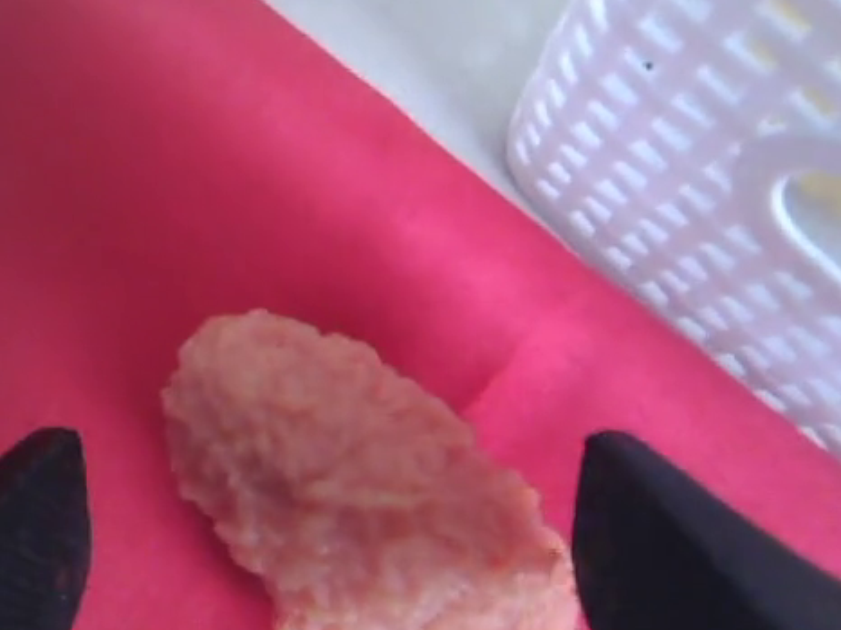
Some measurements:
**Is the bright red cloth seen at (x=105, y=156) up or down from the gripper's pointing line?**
up

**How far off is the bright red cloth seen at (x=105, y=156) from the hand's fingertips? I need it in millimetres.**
75

